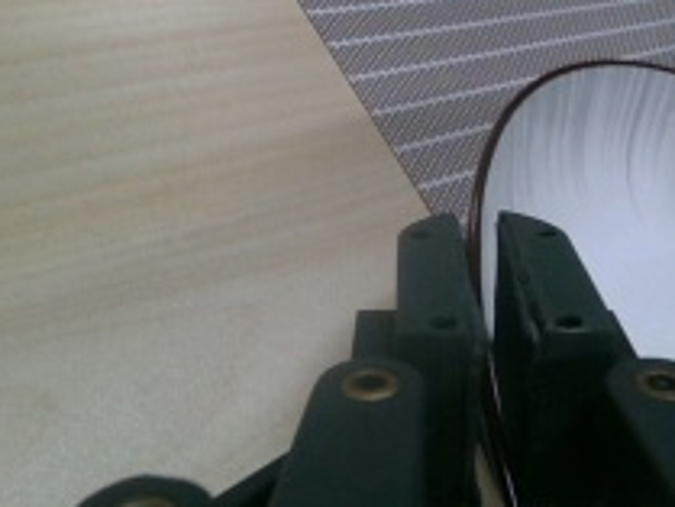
### which one closer to camera, point column 211, row 85 or point column 134, row 347?
point column 134, row 347

### which one closer to camera, point column 595, row 469 or point column 104, row 243?
point column 595, row 469

### depth of point column 172, row 337
In centimeters, please. No need to be exact.
15 centimetres

### How far is point column 104, row 243 to point column 98, row 469, in centimeters? No need to be exact.
5 centimetres

### Does point column 98, row 469 fall at a range of less than 6.2 centimetres from the camera? Return a boolean.
false

